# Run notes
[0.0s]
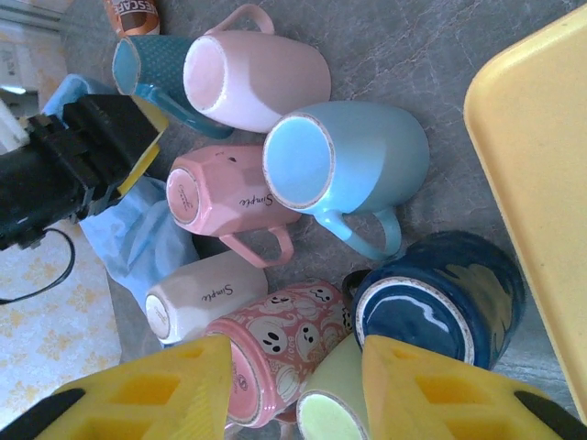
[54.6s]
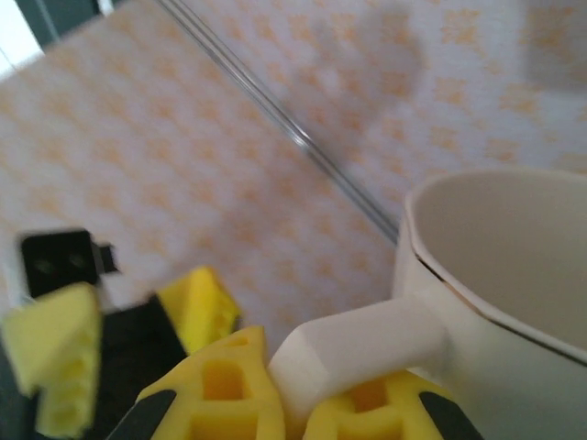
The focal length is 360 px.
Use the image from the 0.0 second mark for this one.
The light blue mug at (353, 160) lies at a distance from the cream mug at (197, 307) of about 22 cm.
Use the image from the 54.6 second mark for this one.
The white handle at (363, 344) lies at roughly 7 cm from the camera.
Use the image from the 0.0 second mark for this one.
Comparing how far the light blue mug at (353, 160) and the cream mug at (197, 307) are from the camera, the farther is the cream mug.
